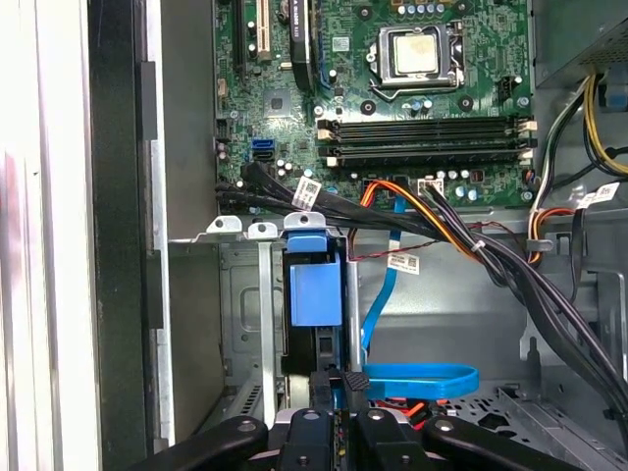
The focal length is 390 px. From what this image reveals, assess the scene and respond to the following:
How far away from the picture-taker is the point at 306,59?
0.788 feet

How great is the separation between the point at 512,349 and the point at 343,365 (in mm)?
206

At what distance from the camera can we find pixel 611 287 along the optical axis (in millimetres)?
234

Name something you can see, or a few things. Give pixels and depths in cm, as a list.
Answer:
- green motherboard (392, 118): 30.3 cm

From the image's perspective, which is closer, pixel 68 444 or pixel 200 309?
pixel 200 309

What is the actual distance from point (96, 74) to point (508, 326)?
12.77 inches

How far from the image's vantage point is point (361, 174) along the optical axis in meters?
0.30

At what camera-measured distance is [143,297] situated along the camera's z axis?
0.501ft

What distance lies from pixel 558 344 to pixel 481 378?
0.446 feet

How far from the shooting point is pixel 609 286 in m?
0.24

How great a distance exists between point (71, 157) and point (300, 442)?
0.34 meters

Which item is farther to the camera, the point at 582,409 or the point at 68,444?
the point at 68,444

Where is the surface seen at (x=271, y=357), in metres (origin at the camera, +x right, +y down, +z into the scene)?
(-0.018, 0.050, 0.168)

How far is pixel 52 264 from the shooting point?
1.106 ft

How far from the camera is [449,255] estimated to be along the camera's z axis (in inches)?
12.54

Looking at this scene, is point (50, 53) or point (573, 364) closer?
point (573, 364)

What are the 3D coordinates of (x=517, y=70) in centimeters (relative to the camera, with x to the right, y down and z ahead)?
(16.0, -13.3, 29.9)

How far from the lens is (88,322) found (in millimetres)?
335
